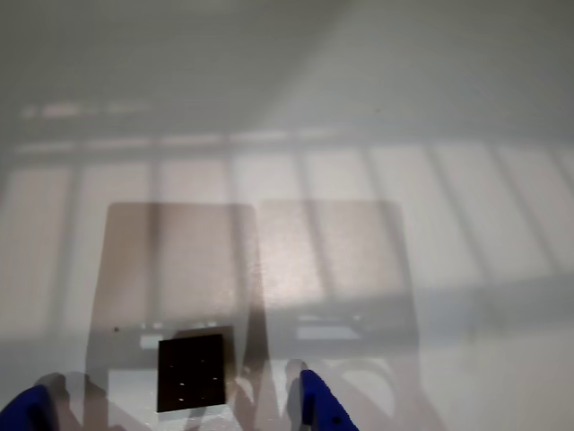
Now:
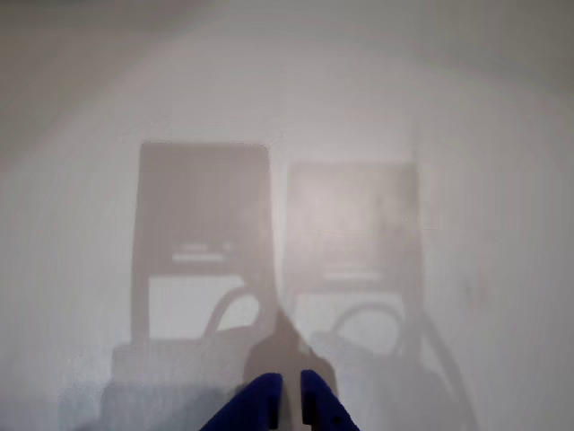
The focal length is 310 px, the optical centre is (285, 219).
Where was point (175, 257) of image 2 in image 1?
moved
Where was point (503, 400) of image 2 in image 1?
out of view
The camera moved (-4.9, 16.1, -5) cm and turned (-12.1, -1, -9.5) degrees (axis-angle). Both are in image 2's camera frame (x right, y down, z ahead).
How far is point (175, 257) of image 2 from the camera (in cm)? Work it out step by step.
Same point in image 1: it moved, so can't triangulate
Estimated depth: about 11.1 cm
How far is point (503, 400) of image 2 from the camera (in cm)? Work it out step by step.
Same point in image 1: out of view, so can't triangulate
Estimated depth: about 10.9 cm
